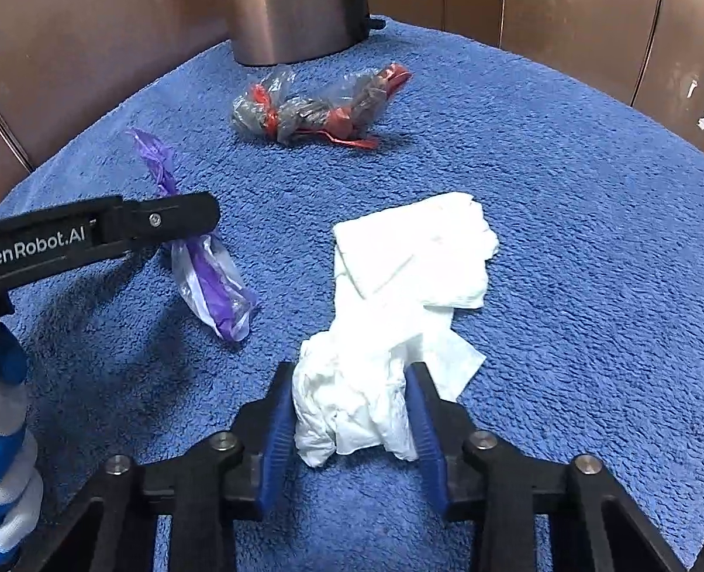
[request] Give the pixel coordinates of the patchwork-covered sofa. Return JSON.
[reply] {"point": null}
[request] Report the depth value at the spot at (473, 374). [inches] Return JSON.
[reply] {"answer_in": 4.9}
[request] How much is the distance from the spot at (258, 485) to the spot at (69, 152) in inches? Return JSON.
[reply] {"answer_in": 15.5}
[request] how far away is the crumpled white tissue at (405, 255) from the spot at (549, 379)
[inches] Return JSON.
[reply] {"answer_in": 3.0}
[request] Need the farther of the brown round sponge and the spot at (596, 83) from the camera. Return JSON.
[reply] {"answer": null}
